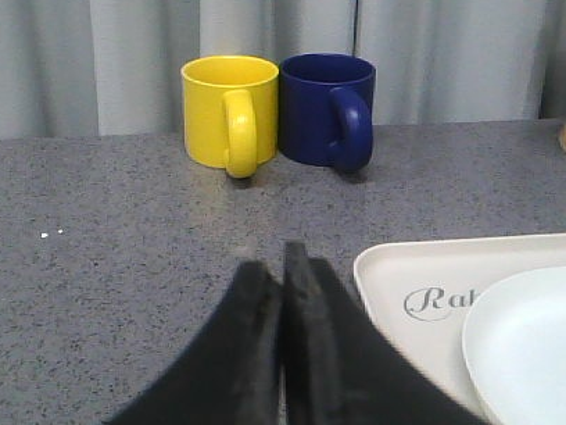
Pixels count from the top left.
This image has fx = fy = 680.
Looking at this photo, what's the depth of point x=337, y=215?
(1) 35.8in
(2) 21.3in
(2) 21.3in

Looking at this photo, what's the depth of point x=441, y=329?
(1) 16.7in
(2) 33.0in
(1) 16.7in

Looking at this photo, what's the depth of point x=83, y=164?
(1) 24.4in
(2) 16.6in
(1) 24.4in

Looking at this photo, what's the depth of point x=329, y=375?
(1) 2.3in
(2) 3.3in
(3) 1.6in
(2) 3.3in

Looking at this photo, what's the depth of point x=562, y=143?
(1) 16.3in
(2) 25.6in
(2) 25.6in

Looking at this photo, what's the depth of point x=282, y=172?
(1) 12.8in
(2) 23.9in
(2) 23.9in

